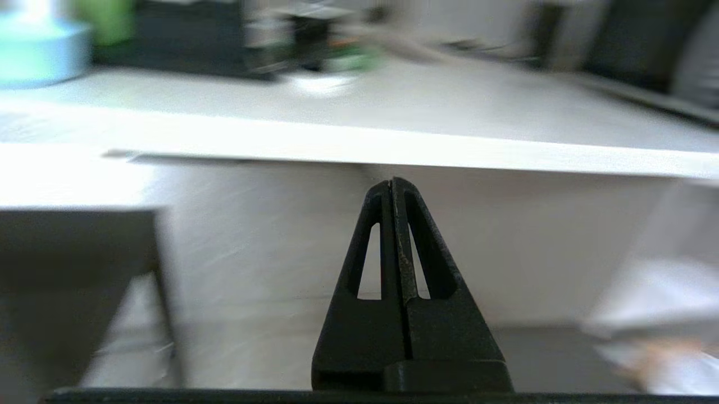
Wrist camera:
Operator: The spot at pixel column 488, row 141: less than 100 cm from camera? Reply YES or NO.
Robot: YES
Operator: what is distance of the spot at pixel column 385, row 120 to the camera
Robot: Roughly 43.9 cm
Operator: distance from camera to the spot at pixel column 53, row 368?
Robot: Roughly 37.6 cm
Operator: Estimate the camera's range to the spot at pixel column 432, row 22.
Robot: Roughly 207.4 cm
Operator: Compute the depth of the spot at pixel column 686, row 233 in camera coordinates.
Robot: Roughly 111.4 cm
